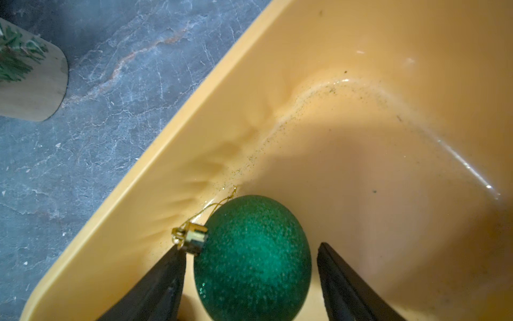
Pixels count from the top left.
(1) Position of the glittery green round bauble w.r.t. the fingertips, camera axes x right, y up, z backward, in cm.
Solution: (0.0, 1.1, 2.3)
